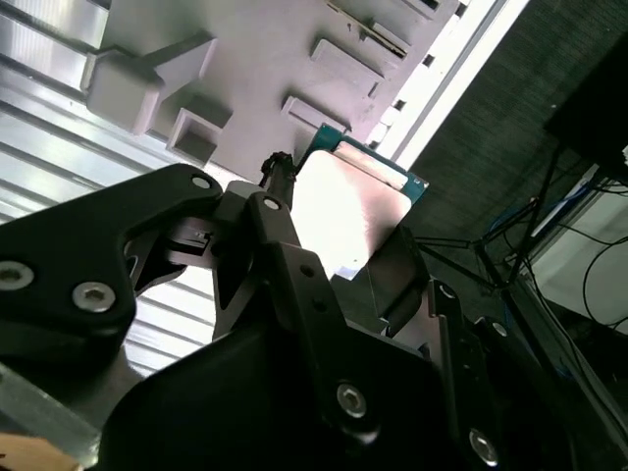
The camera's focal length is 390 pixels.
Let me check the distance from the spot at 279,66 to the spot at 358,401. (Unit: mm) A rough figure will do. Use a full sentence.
The Euclidean distance from the spot at 279,66 to the spot at 358,401 measures 288 millimetres.
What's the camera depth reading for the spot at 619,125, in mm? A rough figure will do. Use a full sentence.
The spot at 619,125 has a depth from the camera of 1021 millimetres.
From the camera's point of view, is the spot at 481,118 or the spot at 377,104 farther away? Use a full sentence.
For the spot at 377,104 versus the spot at 481,118, the deeper object is the spot at 481,118.
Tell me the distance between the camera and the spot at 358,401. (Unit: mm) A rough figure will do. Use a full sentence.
The estimated depth of the spot at 358,401 from the camera is 65 millimetres.
